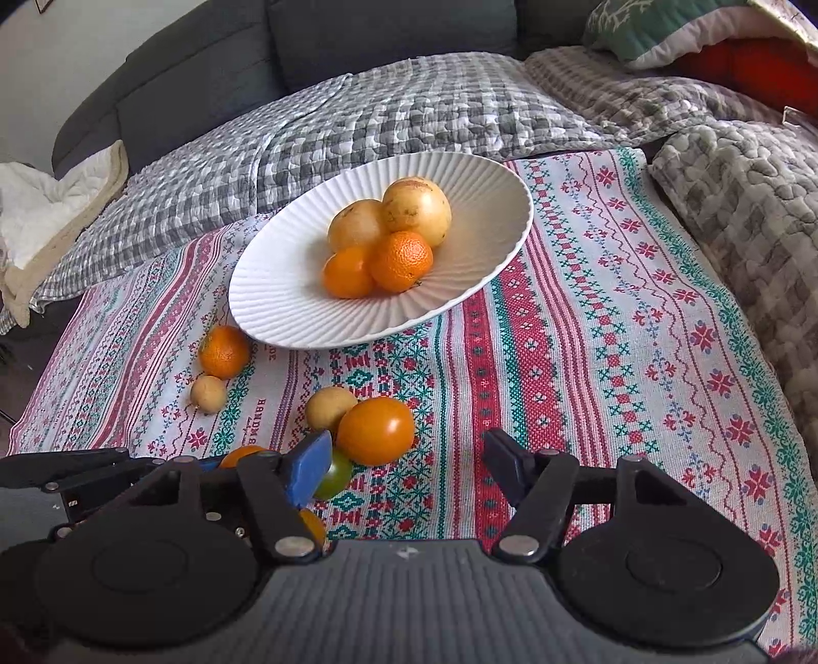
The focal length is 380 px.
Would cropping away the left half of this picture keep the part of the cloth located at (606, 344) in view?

Yes.

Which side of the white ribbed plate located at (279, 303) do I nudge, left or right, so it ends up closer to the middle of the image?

Left.

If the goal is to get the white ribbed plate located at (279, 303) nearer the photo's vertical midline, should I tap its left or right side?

Left.

